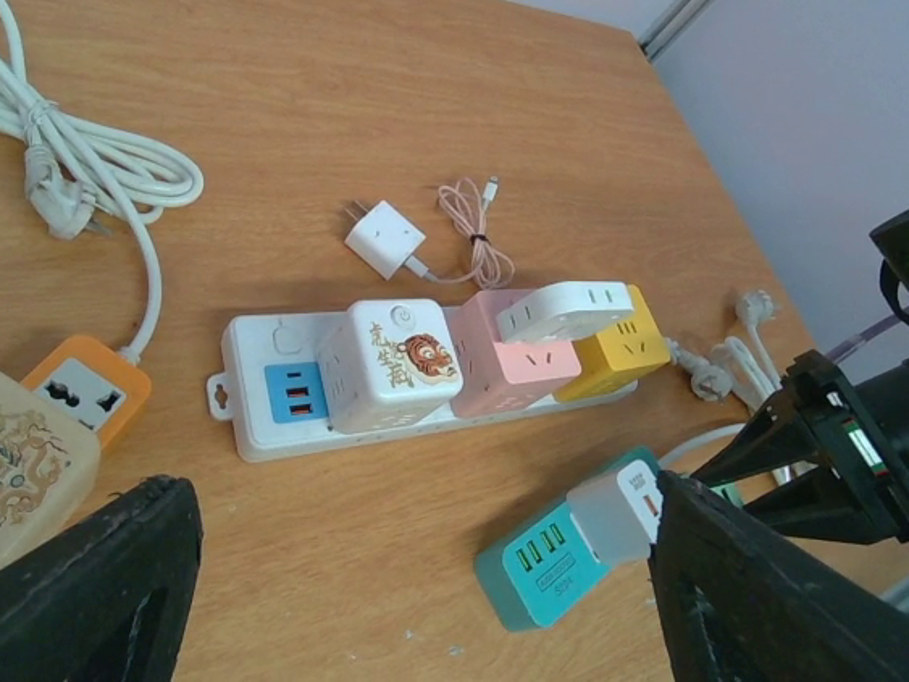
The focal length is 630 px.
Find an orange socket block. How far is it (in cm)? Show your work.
Location: (99, 390)
Opposite edges: (52, 354), (134, 419)
Apparent size = sqrt((134 - 52)^2 + (419 - 354)^2) = 105 px
Real size ≈ 5.0 cm
Depth = focal length * real size / apparent size = 630 * 5.0 / 105 = 30.0 cm
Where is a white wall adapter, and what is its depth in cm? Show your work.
Location: (570, 309)
Opposite edges: (497, 314), (631, 308)
Apparent size = sqrt((631 - 497)^2 + (314 - 308)^2) = 134 px
Real size ≈ 7.1 cm
Depth = focal length * real size / apparent size = 630 * 7.1 / 134 = 33.4 cm
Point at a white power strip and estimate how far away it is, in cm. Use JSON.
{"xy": [257, 341], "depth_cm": 35.5}
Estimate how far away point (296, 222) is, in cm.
44.6
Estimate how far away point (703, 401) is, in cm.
55.4
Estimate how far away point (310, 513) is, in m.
0.352
